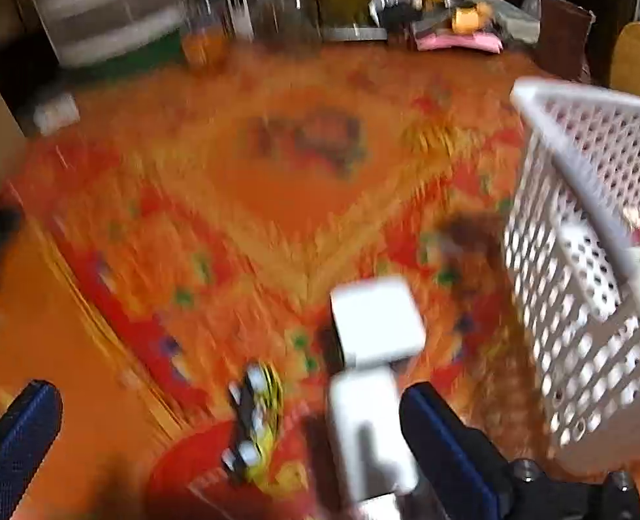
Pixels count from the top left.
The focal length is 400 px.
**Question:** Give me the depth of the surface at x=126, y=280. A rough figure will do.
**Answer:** The surface at x=126, y=280 sits about 0.28m away.

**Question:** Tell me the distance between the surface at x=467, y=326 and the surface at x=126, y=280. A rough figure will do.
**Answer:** Around 0.25m.

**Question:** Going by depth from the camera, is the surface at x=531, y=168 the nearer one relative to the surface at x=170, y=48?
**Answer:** yep

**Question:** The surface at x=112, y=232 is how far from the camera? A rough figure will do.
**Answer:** The depth is 0.31m.

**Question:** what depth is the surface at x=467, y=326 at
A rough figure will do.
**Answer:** It's roughly 0.25m from the lens.

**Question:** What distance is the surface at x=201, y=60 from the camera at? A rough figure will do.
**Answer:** Roughly 0.48m.

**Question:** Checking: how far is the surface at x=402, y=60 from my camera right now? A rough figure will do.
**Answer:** 0.50m.

